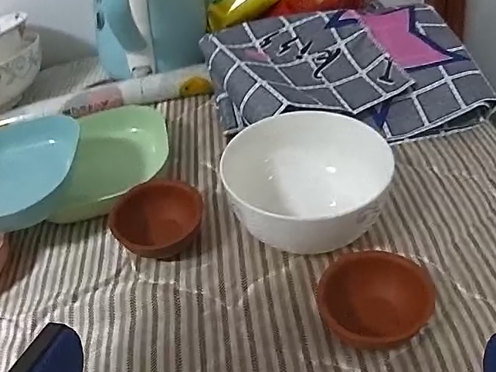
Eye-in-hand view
Question: Is the white bowl seen at <306, 180> too wide for gripper fingers that max out at 83 mm?
A. Yes B. No
Answer: A

Question: Image-space vertical direction of the blue plate seen at <10, 177> relative to the brown bowl seen at <375, 299>: up or down?
A. up B. down
Answer: A

Question: Which horizontal direction in the frame leads the blue plate seen at <10, 177> to the white bowl seen at <306, 180>?
A. left B. right
Answer: B

Question: Taking the brown bowl seen at <375, 299> as the fixed target, in which direction, right or left, must the blue plate seen at <10, 177> travel within the frame?
A. left B. right
Answer: B

